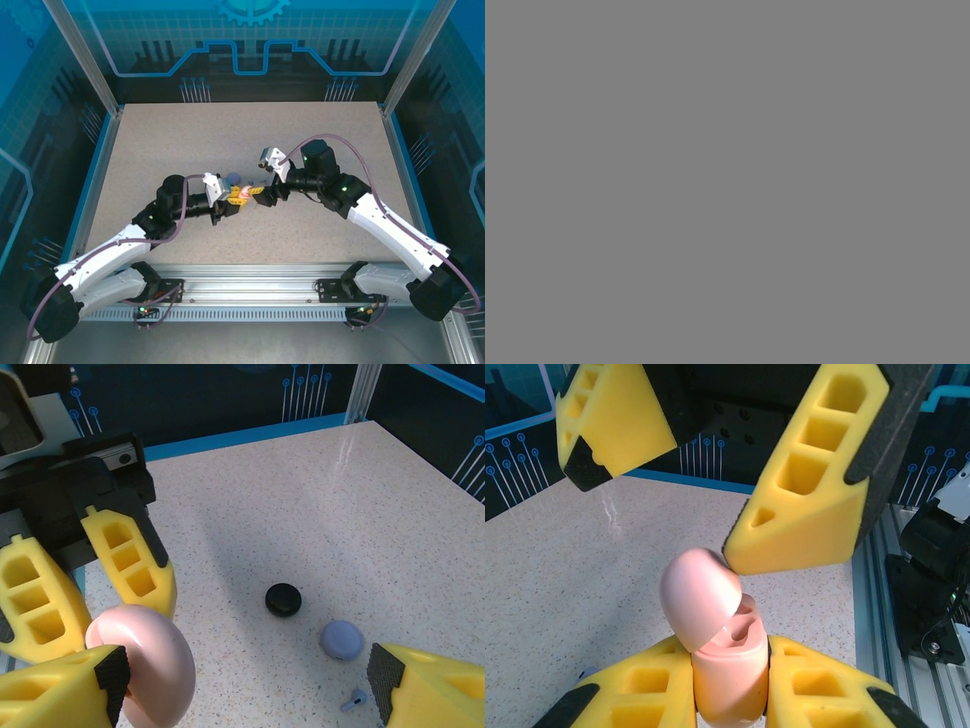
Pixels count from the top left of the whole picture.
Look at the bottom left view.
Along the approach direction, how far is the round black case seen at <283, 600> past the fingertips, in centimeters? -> roughly 25.6 centimeters
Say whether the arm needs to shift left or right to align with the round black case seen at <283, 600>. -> right
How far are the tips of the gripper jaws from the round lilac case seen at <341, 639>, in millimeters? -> roughly 301 millimeters
